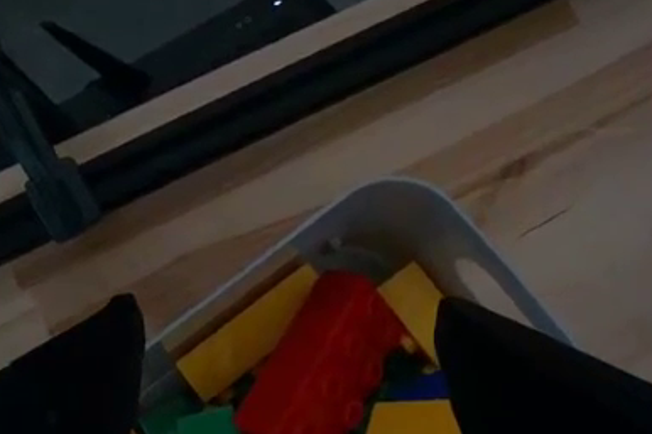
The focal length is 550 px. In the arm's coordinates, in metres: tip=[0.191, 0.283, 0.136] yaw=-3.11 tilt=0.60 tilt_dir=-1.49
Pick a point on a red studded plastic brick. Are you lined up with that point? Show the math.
Red studded plastic brick: pixel (303, 406)
Going straight down, the gripper lands at: (288, 345)
Offset right in the image ≈ 0.004 m
Offset up in the image ≈ -0.019 m
Image right, in the arm's axes = (cos(yaw), sin(yaw)) = (cos(-3.11), sin(-3.11)) = (-1.000, -0.032)
Image up, in the arm's axes = (-sin(yaw), cos(yaw)) = (0.032, -1.000)
Move = offset right · image right + offset up · image up = 0.004 · (-1.000, -0.032) + (-0.019) · (0.032, -1.000) = (-0.005, 0.019) m
Goal = tip + move = (0.191, 0.283) + (-0.005, 0.019) = (0.186, 0.302) m
Length of the move = √((-0.005)² + 0.019²) = 0.01965 m
Lined up (within 0.02 m)? 0.01965 < 0.02, so yes
